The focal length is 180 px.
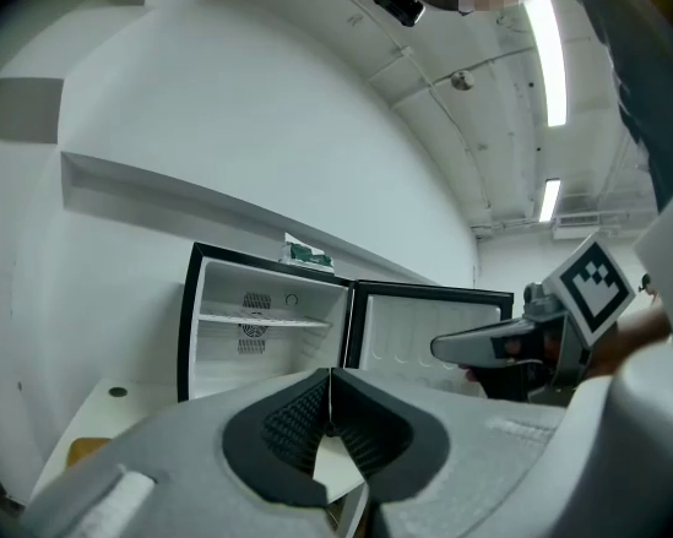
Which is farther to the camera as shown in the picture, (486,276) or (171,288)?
(486,276)

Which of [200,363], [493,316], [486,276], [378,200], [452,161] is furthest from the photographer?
[486,276]

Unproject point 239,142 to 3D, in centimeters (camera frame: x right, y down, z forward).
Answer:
(-36.2, -48.1, 57.8)

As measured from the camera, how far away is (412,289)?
0.450 m

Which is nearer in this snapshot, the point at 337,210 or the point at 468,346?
the point at 468,346

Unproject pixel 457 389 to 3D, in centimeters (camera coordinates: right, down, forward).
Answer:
(30.3, 29.5, 35.9)

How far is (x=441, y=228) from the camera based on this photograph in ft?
6.533

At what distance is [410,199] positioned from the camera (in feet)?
4.812

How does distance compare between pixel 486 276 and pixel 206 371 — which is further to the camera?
pixel 486 276

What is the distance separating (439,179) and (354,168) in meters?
1.825

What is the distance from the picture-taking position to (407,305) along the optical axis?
451 mm

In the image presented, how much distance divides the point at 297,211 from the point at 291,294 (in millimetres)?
345

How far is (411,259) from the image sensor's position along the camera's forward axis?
1392 millimetres

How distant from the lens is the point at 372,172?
1.130 meters

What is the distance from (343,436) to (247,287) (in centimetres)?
54.4

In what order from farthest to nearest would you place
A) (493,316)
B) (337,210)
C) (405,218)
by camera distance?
(405,218) → (337,210) → (493,316)

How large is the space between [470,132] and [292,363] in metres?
3.029

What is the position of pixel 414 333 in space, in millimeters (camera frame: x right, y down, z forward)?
(200, 164, 432)

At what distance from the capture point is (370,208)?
1.076 metres

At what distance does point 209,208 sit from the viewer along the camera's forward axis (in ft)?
2.095

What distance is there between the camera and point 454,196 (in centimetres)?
268.3

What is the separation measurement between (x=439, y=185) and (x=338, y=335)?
2.480 metres

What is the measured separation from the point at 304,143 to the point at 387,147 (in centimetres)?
87.0
